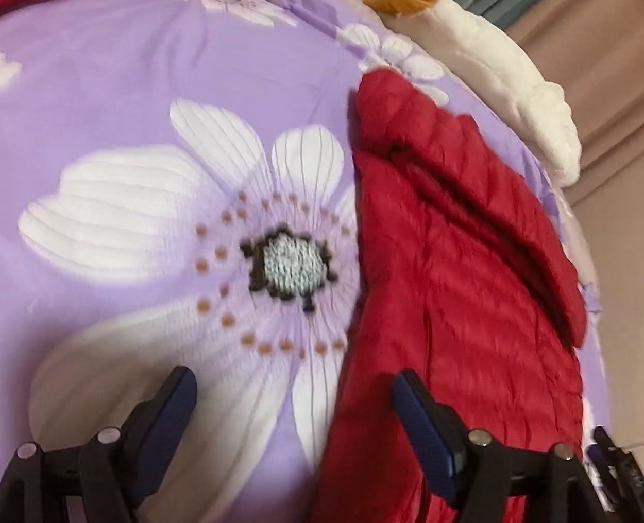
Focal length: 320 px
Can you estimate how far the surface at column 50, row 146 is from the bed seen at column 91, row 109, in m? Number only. 0.040
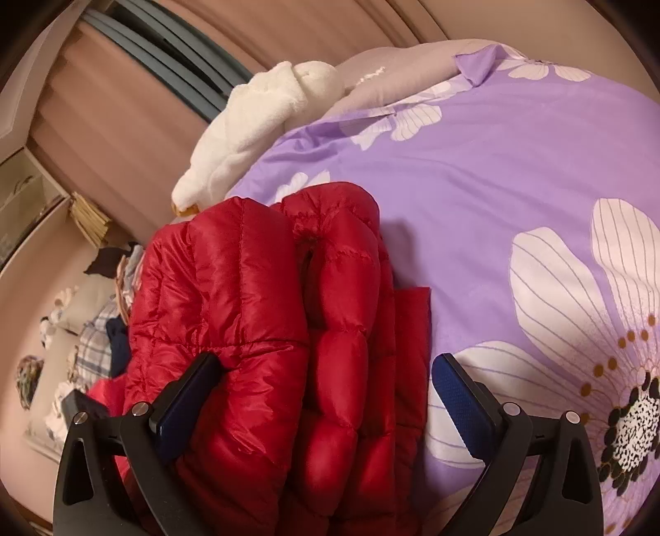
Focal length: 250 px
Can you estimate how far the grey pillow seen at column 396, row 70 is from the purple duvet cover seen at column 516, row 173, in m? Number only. 0.400
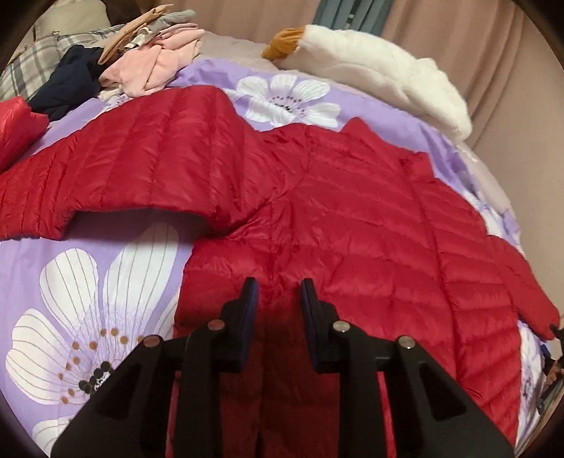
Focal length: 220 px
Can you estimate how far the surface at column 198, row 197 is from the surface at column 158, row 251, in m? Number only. 0.063
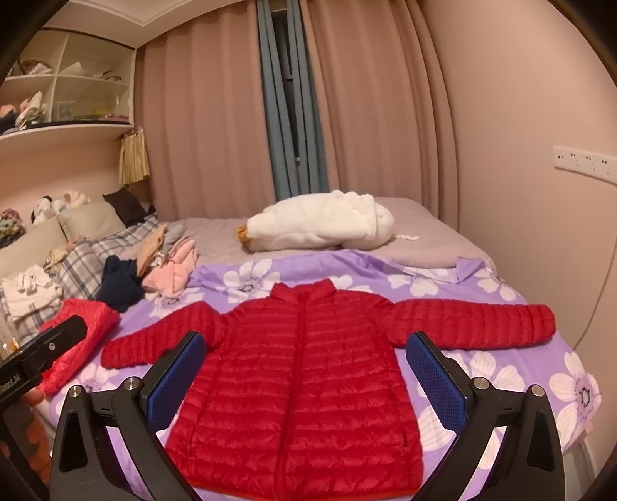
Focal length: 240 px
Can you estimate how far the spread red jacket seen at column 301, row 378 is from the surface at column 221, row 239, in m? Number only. 0.989
